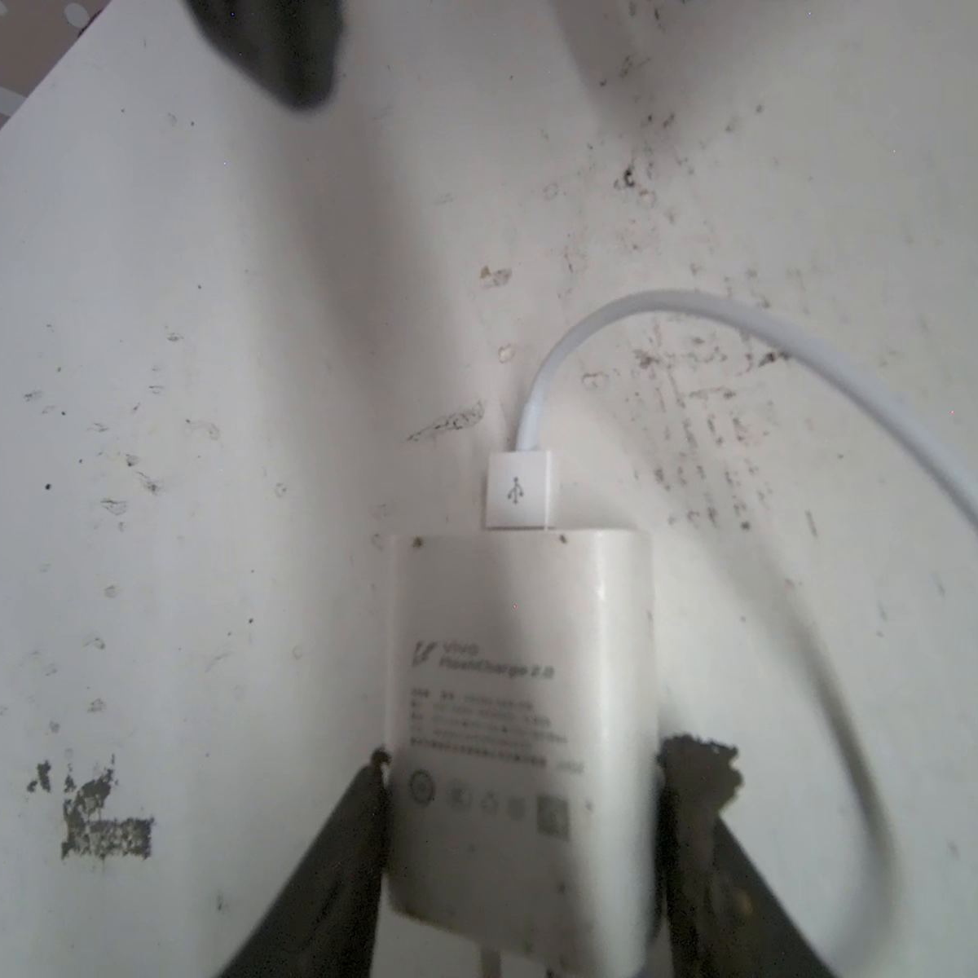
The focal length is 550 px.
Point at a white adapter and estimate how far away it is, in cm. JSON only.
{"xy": [488, 847], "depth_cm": 7.1}
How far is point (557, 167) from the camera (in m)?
0.103
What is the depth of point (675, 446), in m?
0.089
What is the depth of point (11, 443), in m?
0.176
